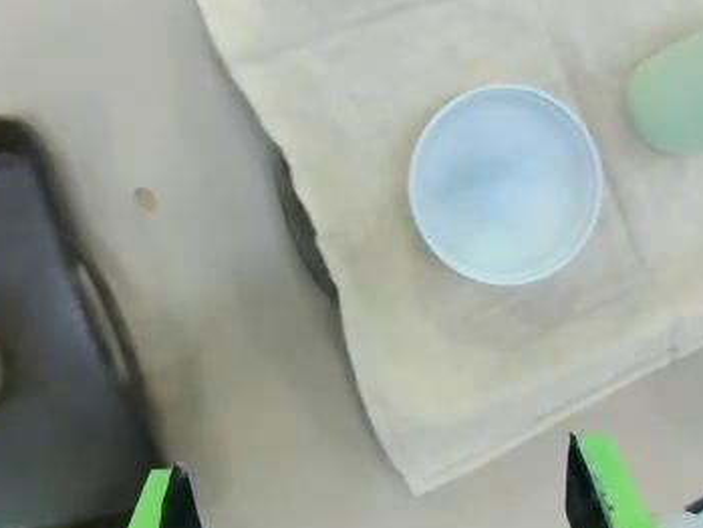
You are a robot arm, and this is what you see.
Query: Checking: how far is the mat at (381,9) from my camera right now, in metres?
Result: approx. 0.445 metres
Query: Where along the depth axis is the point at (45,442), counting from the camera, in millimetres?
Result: approx. 442 millimetres
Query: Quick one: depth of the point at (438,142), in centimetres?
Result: approx. 44.2 centimetres
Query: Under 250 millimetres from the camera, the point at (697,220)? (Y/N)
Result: N
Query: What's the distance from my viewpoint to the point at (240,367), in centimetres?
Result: approx. 46.3 centimetres
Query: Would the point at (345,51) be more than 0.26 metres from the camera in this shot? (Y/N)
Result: Y
